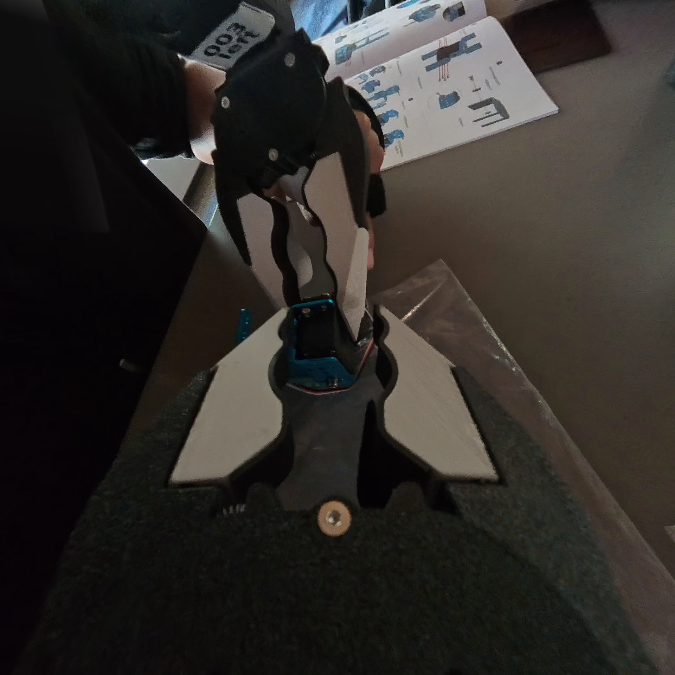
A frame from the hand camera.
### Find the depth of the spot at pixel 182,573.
4.5 centimetres

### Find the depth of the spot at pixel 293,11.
289.8 centimetres

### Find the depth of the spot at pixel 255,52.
14.9 centimetres

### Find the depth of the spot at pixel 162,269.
27.5 centimetres

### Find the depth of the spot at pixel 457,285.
19.9 centimetres

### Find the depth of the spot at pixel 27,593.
17.6 centimetres

